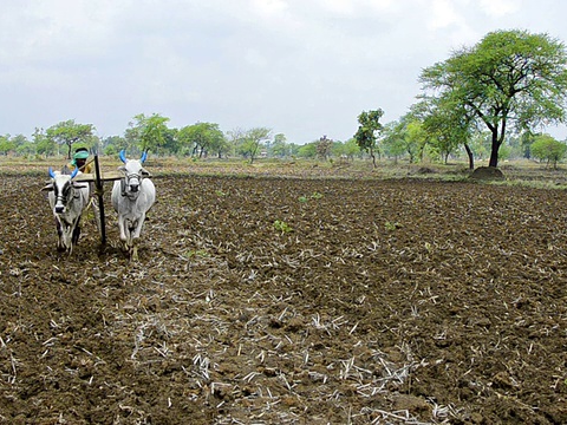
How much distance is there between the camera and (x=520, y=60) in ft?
97.1

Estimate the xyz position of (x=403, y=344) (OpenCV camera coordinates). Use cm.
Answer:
(137, 150, 549)

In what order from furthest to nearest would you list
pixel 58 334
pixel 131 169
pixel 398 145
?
pixel 398 145, pixel 131 169, pixel 58 334

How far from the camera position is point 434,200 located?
17309mm

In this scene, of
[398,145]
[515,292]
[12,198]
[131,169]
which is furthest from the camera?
[398,145]

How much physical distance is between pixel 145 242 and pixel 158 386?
20.1 feet

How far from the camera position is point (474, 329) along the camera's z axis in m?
5.76

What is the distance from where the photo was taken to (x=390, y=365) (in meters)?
5.05

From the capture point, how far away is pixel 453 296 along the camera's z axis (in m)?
6.77

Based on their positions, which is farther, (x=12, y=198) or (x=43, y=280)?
(x=12, y=198)

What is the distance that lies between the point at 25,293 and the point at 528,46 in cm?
3046

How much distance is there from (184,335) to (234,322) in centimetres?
71

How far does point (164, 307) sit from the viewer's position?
22.0ft

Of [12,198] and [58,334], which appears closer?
[58,334]

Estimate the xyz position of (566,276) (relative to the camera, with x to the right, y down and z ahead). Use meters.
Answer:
(4.54, 1.03, 7.66)

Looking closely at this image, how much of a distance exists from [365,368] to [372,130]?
51.4 metres

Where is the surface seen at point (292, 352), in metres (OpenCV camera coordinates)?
(0.10, 1.56, 5.38)

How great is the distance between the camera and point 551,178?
108ft

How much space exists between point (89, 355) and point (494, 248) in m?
7.61

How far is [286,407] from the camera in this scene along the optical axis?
4305 millimetres

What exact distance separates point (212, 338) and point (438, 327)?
273 centimetres

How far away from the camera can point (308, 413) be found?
13.9 ft

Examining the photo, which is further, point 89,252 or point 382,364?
point 89,252
